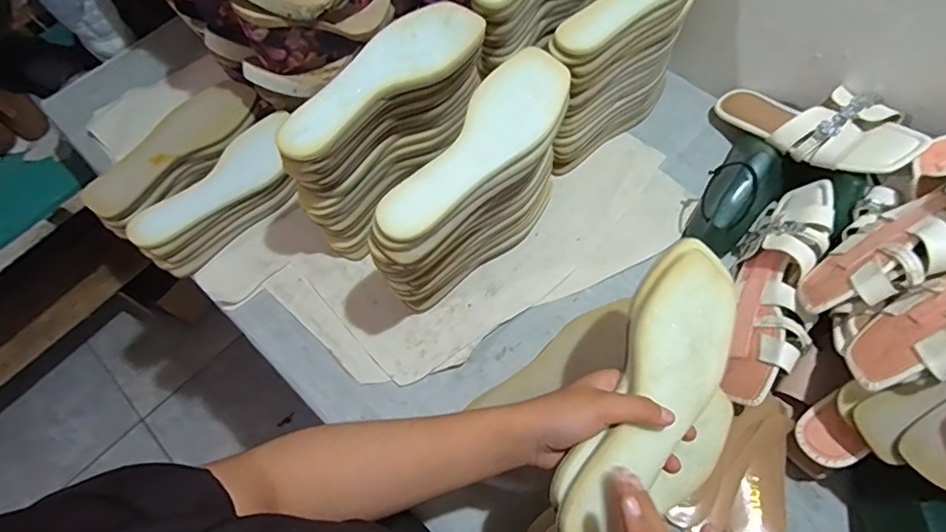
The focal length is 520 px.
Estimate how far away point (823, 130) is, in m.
0.610
